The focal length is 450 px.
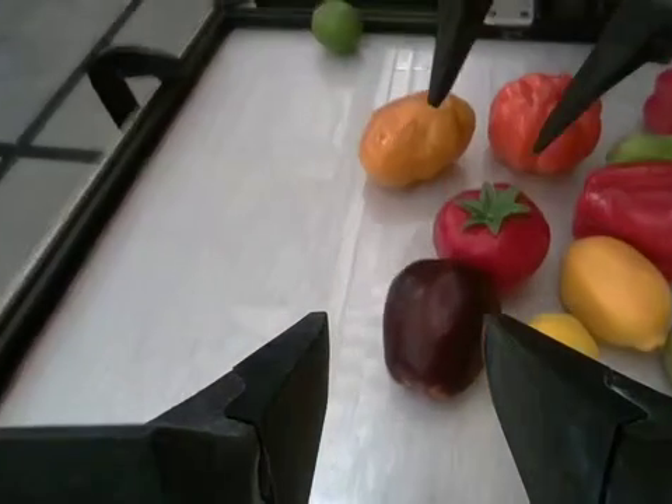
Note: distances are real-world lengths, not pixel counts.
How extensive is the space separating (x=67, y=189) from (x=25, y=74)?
887mm

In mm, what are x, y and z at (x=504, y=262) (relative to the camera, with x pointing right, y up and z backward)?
(95, -6, -251)

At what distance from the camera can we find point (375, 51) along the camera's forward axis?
1.478 ft

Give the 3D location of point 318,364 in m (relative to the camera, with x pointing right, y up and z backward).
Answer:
(-0.003, -0.022, -0.088)

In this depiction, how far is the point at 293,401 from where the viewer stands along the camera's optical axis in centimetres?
7.2

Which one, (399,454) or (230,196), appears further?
(230,196)

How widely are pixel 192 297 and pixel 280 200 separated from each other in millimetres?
98

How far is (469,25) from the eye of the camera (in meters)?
0.234

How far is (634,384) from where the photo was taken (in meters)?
0.066

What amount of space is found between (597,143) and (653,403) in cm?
30.7

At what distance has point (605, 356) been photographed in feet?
0.835

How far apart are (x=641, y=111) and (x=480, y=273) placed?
0.249 meters

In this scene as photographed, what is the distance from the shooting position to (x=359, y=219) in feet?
1.105

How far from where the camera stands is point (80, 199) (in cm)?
35.3

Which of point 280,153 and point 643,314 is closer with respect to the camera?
point 643,314

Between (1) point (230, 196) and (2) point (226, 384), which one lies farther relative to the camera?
(1) point (230, 196)

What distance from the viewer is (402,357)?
234mm

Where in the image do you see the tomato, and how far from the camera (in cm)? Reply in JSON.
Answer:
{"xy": [490, 233], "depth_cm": 25.2}
